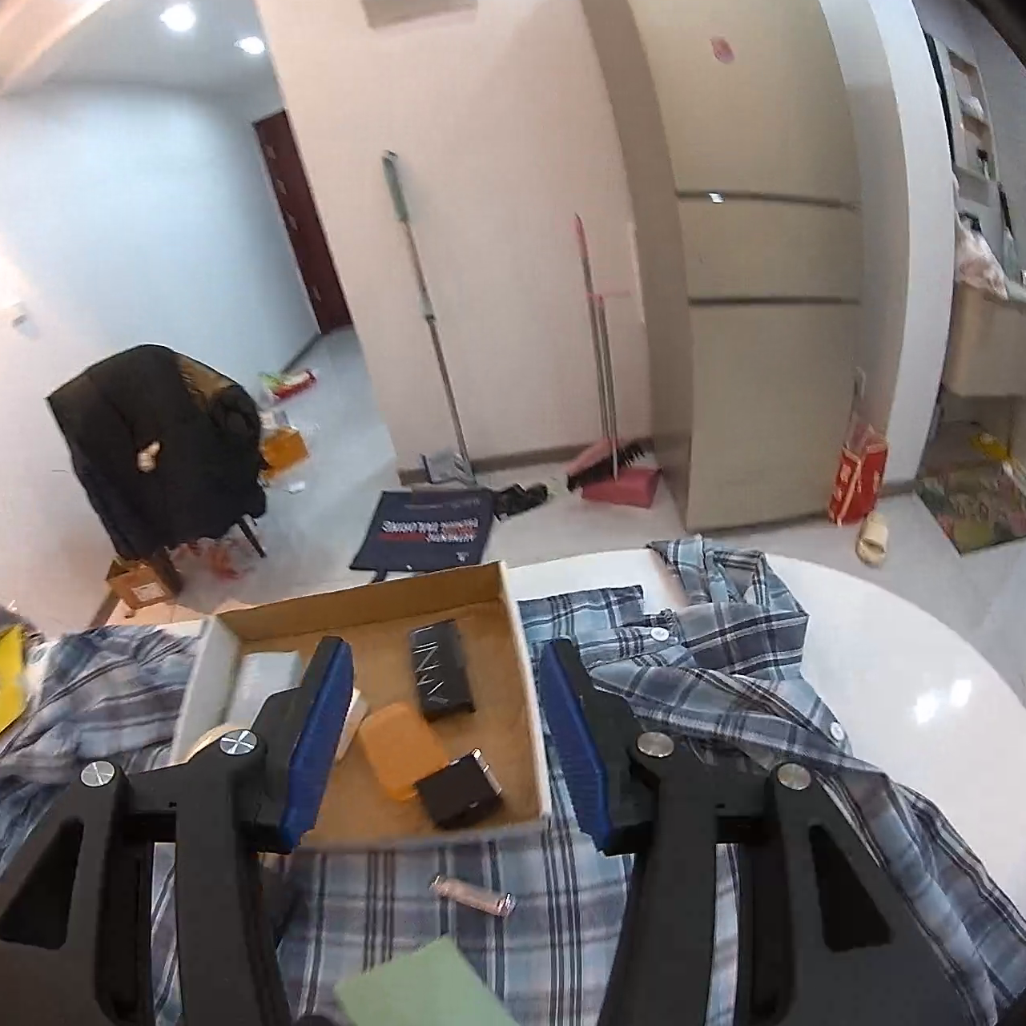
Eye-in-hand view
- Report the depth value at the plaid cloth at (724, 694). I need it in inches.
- Seen from the camera, the plaid cloth at (724, 694) lies at a depth of 9.2 in.
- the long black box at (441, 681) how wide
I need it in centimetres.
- The long black box at (441, 681) measures 3.5 cm across.
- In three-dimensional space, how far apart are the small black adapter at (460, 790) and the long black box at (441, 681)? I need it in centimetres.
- Going straight from the small black adapter at (460, 790) to the long black box at (441, 681) covers 8.1 cm.
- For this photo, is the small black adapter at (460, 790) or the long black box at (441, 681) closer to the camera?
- Out of the small black adapter at (460, 790) and the long black box at (441, 681), closest to the camera is the small black adapter.
